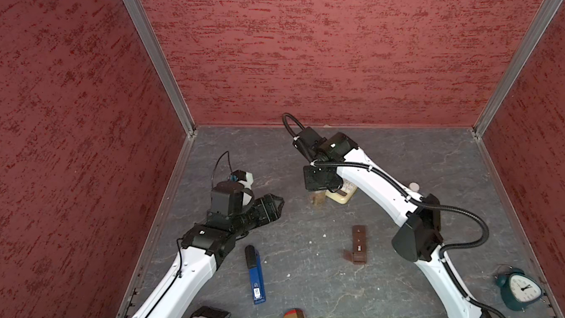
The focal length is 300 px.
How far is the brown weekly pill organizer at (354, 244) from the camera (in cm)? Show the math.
Edge pixels: (354, 225), (354, 264)
True span: about 11.4 cm
Span in pixels = 264 - 225 = 39 px
Distance = focal length * true span / span in pixels = 300 * 11.4 / 39 = 87.7 cm
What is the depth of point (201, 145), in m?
1.19
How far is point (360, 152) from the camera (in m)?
0.65
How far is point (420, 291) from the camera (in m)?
0.84
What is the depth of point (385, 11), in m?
0.90
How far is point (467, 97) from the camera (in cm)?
115.5
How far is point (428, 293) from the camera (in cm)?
84.1
